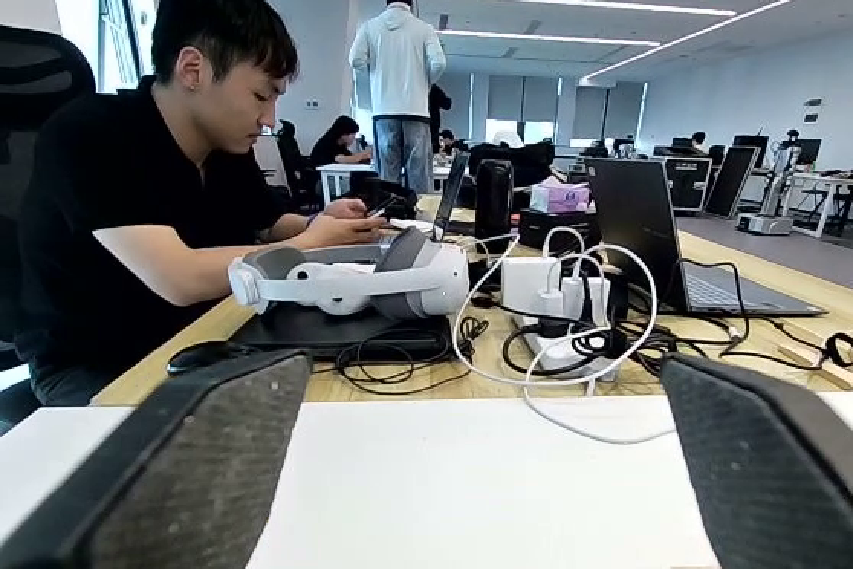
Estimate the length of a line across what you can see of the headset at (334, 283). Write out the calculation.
True size ≈ 26.8 cm
Edges: (235, 297), (467, 266)
Size in the image = √((467 - 235)² + (297 - 266)²) = 234 px
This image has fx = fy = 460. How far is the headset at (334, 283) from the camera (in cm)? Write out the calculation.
Distance from the camera = focal length · true size / size in the image = 460 · 26.8 / 234 = 52.7 cm
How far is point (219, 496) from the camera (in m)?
0.067
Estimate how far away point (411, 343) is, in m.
0.526
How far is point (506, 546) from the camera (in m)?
0.289
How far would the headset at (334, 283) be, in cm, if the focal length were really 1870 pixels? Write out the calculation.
Distance from the camera = focal length · true size / size in the image = 1870 · 26.8 / 234 = 214.2 cm
